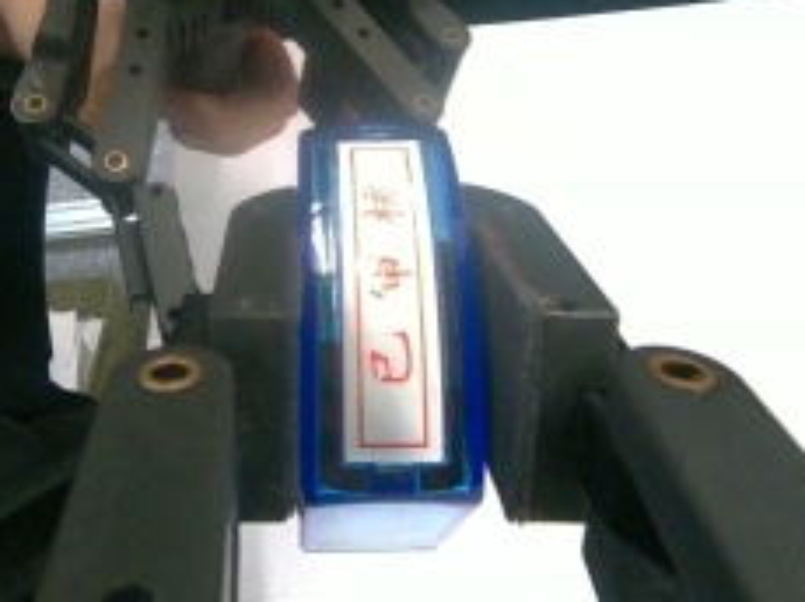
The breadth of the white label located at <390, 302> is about 1.0 cm.
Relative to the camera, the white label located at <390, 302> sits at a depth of 8.7 cm.
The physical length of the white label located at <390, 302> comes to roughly 3.9 cm.
